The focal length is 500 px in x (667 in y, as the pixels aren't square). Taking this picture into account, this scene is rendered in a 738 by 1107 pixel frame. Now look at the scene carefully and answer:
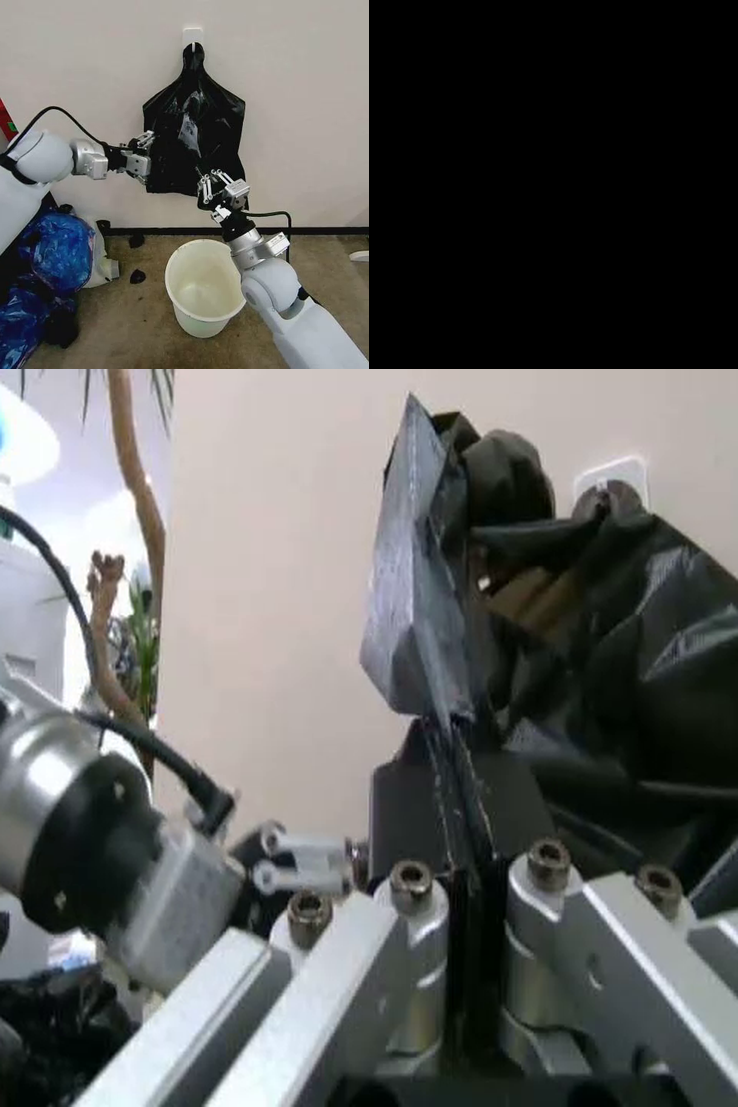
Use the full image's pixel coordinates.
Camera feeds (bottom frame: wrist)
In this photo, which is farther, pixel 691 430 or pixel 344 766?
pixel 344 766

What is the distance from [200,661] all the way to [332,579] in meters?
0.209

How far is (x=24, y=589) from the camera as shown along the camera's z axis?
3.520ft

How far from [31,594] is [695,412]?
1214 millimetres

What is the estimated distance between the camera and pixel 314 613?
1.714ft

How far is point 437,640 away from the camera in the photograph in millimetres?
123

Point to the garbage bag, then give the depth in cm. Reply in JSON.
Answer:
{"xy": [425, 616], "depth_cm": 12.4}

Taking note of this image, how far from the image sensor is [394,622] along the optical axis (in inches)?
5.13

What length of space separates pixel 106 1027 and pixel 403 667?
87.4 cm

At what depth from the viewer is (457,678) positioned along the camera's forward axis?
0.121 m

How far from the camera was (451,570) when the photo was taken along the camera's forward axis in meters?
0.131

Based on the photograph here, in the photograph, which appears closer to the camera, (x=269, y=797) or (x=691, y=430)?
(x=691, y=430)

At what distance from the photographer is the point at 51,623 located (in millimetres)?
1113

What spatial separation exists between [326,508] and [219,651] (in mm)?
187

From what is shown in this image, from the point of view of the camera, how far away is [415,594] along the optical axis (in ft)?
0.408

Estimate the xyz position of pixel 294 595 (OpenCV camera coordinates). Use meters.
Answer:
(-0.079, -0.115, 0.539)

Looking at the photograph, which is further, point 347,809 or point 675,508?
point 347,809

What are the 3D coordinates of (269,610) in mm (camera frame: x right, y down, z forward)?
(-110, -107, 559)
